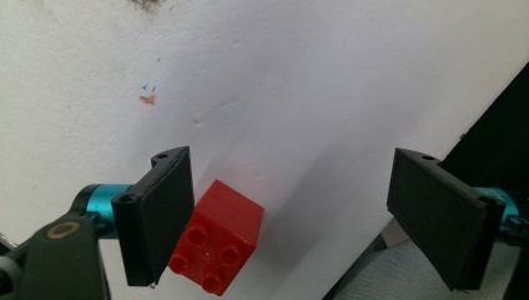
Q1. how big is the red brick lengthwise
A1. ~1.8 inches

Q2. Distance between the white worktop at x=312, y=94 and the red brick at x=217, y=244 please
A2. ~3.2 inches

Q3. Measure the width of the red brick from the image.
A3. ~1.1 inches

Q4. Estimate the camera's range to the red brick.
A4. ~4.4 inches

